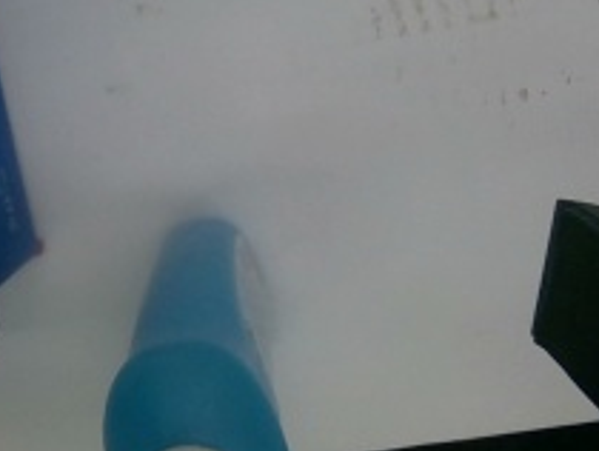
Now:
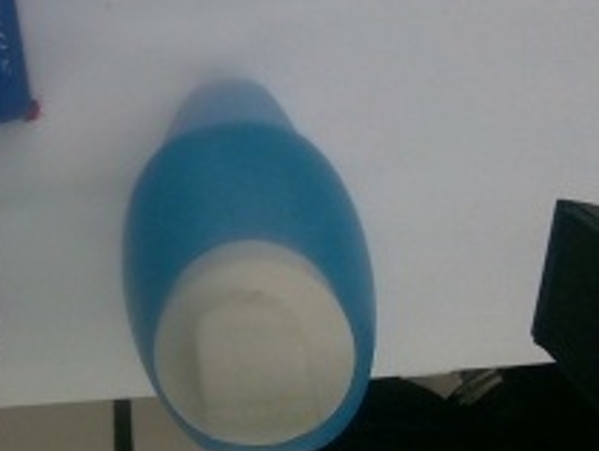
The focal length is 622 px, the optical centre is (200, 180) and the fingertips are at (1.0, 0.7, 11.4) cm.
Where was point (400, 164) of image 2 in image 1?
[356, 273]
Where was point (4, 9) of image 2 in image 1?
[10, 177]
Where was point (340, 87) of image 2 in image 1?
[299, 213]
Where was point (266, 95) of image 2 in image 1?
[233, 228]
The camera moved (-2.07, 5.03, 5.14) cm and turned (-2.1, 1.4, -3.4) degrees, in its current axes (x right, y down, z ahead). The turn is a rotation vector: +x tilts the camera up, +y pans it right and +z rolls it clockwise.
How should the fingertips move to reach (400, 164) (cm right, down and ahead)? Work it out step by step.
Same point in image 1: (356, 273)
Lens distortion: small
Corrected for the turn = (356, 273) rotated by (2.1, -1.4, 3.4) degrees = (334, 258)
Disparity in y = 258 - 164 = 94 px
Pixels from centre = 258 - 180 = 78 px
Depth = (focal length * move down - pixels from centre * move ahead) / disparity = (622 * 5.03 - 78 * 5.14) / 94 = (3128.66 - 400.92) / 94 = 2727.74 / 94 = 29.0 cm
Right of the camera = (x - centre x) * depth / focal length = (400 - 200) * 29.0 / 622 = 9.3 cm
Down from the camera = (y - centre y) * depth / focal length = (164 - 180) * 29.0 / 622 = -0.7 cm
Offset = (right, down, depth) - fingertips = (9.3, -0.7, 29.0) - (1.0, 0.7, 11.4) = (8.3, -1.4, 17.6) cm
Between the fingers? no
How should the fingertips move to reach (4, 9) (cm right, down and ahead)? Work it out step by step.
Same point in image 1: (10, 177)
Lens distortion: small
Corrected for the turn = (10, 177) rotated by (2.1, -1.4, 3.4) degrees = (-6, 142)
Disparity in y = 142 - 9 = 133 px
Pixels from centre = 142 - 180 = -38 px
Depth = (focal length * move down - pixels from centre * move ahead) / disparity = (622 * 5.03 - (-38) * 5.14) / 133 = (3128.66 - (-195.32)) / 133 = 3323.98 / 133 = 25.0 cm
Right of the camera = (x - centre x) * depth / focal length = (4 - 200) * 25.0 / 622 = -7.9 cm
Down from the camera = (y - centre y) * depth / focal length = (9 - 180) * 25.0 / 622 = -6.9 cm
Offset = (right, down, depth) - fingertips = (-7.9, -6.9, 25.0) - (1.0, 0.7, 11.4) = (-8.9, -7.6, 13.6) cm
Between the fingers? no
